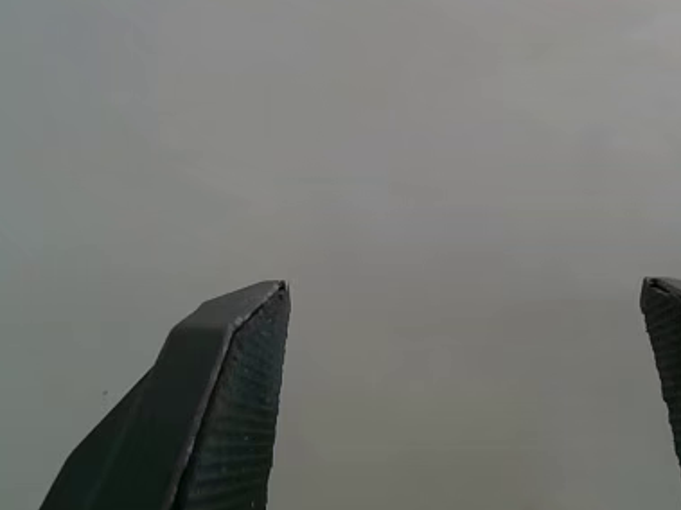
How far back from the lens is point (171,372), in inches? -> 2.8 in.
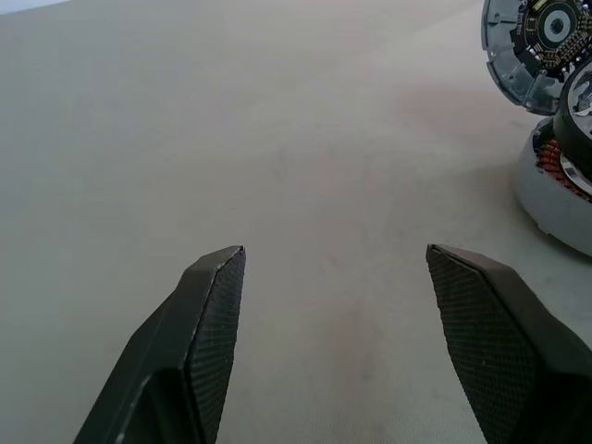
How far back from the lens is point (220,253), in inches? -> 3.6 in.
